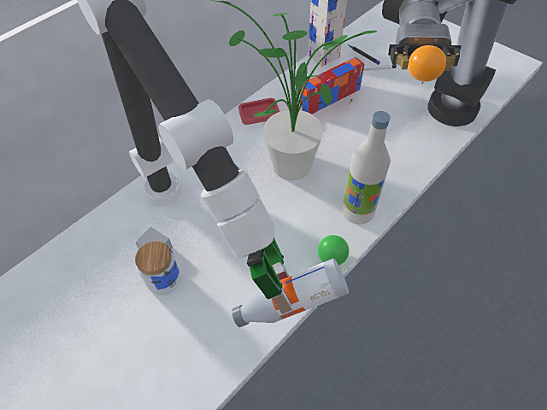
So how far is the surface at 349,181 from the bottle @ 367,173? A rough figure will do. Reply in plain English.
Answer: The distance separating the surface at 349,181 and the bottle @ 367,173 is roughly 66 mm.
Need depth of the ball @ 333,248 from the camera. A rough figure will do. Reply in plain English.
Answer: Looking through the camera, the ball @ 333,248 is about 924 mm away.
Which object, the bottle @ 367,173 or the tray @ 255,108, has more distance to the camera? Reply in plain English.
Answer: Of the bottle @ 367,173 and the tray @ 255,108, the camera is farther from the tray.
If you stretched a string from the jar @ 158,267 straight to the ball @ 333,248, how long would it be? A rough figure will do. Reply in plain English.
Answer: The actual distance between the jar @ 158,267 and the ball @ 333,248 is close to 352 mm.
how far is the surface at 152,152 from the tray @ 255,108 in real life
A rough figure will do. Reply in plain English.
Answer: A string stretched from the tray @ 255,108 to the surface at 152,152 would measure 415 mm.
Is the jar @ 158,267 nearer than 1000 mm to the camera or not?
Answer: yes
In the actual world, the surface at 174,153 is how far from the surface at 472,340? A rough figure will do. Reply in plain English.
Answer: The surface at 174,153 and the surface at 472,340 sit about 1397 mm from each other.
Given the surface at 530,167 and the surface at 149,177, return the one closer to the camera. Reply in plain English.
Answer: Out of the surface at 530,167 and the surface at 149,177, closest to the camera is the surface at 149,177.
